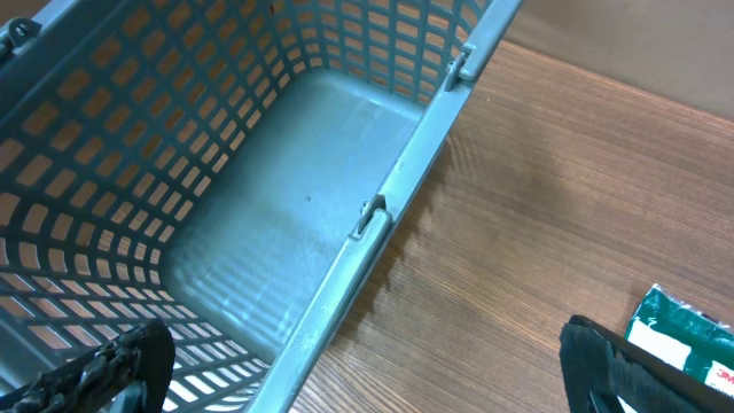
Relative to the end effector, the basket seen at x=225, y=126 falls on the left.
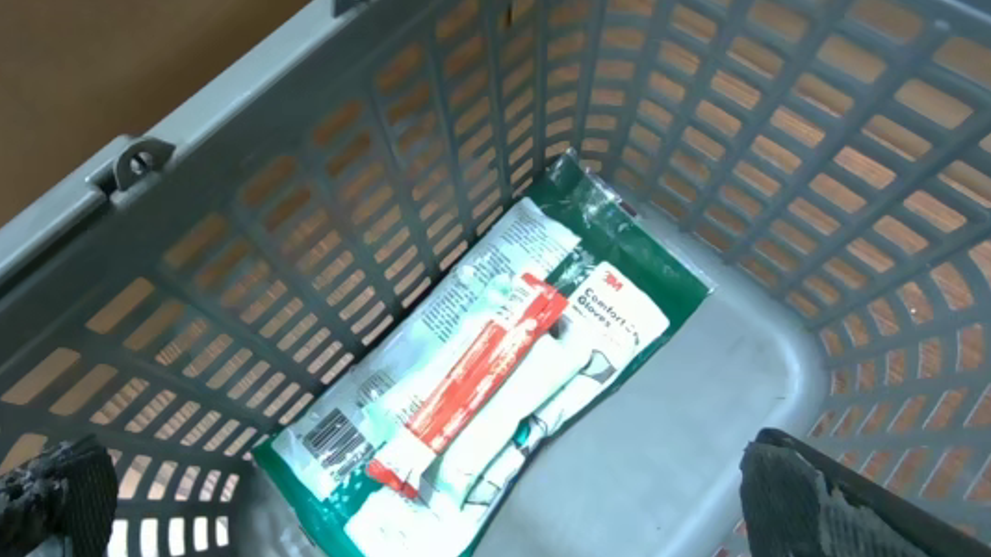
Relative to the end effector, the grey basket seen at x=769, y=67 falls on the right.
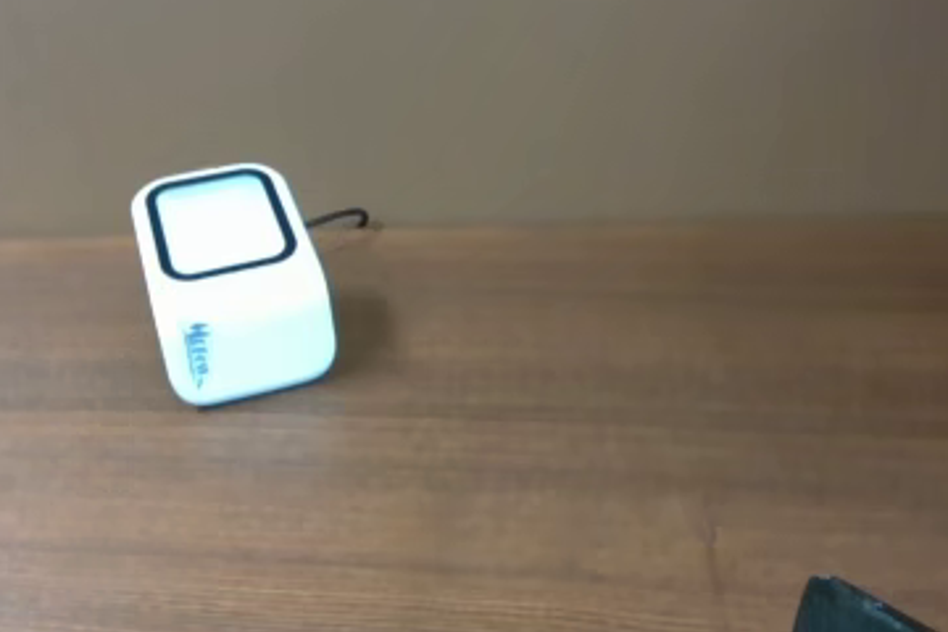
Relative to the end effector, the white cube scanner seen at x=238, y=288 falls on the left.
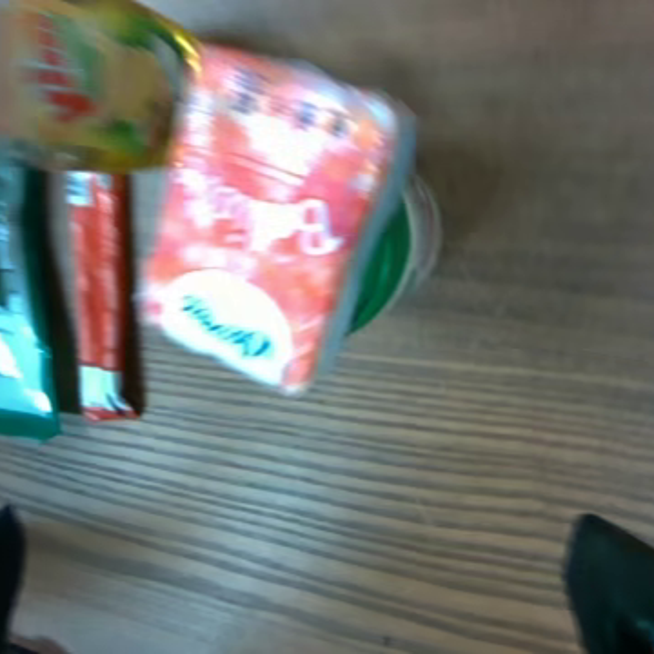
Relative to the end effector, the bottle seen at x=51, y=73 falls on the left.
